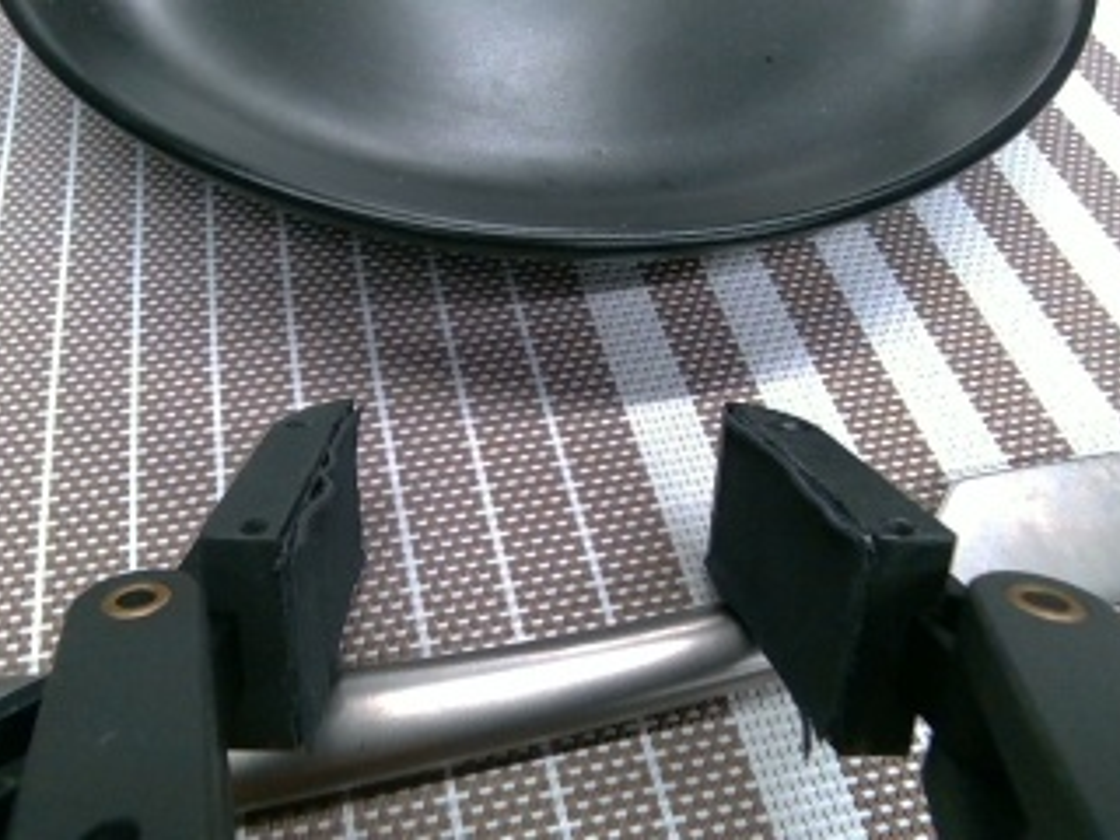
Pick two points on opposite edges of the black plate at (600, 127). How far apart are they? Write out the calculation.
Actual span ≈ 13.5 cm
Edges: (127, 126), (1020, 126)
Apparent span = 1020 − 127 = 893 px
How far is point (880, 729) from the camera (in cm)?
7.0
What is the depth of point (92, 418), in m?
0.118
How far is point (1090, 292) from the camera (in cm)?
13.5
